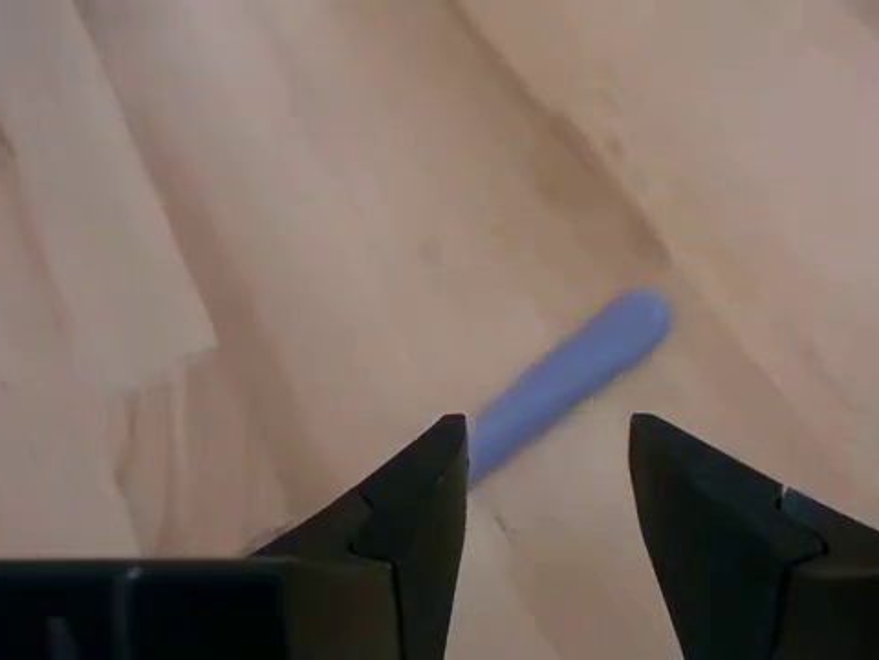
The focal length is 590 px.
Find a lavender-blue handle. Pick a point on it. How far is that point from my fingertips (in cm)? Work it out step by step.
Where the fingertips would meet: at (557, 434), depth: about 10.9 cm
Lavender-blue handle: at (625, 330), depth: about 17.8 cm
Forward = object depth - fingertip depth = 17.8 - 10.9 = 6.9 cm
Right of the fingertips: about 2.7 cm
Down from the fingertips: about -1.9 cm
Straight-line distance = sqrt(forward^2 + right^2 + down^2) = sqrt(6.9^2 + 2.7^2 + (-1.9)^2) = 7.6 cm
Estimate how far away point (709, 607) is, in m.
0.076
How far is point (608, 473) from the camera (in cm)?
17.0
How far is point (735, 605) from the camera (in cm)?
7.0
